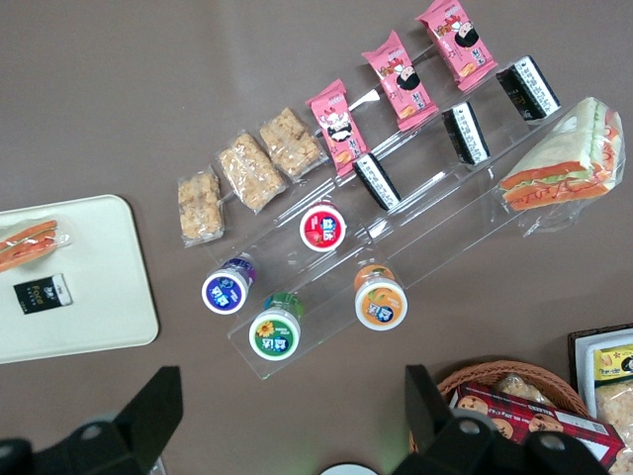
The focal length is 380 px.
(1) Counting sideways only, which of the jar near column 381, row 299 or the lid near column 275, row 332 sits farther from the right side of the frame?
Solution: The lid.
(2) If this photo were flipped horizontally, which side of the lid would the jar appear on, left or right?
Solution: Left.
